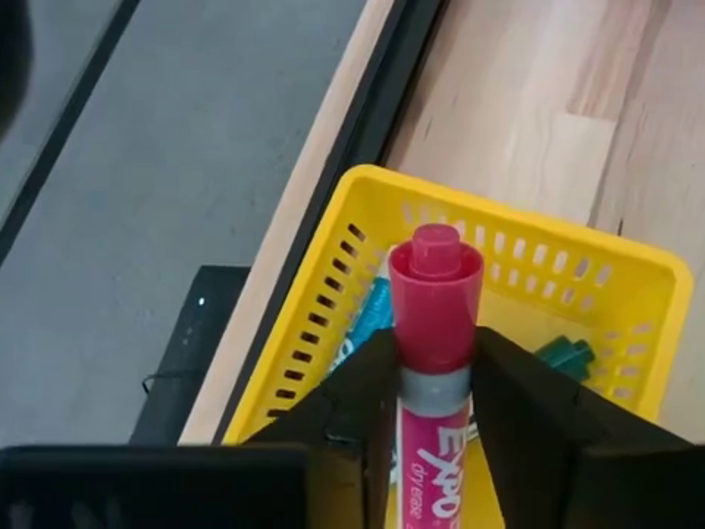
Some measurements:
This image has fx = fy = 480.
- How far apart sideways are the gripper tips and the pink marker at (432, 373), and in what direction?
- Looks like 0.2 centimeters to the left.
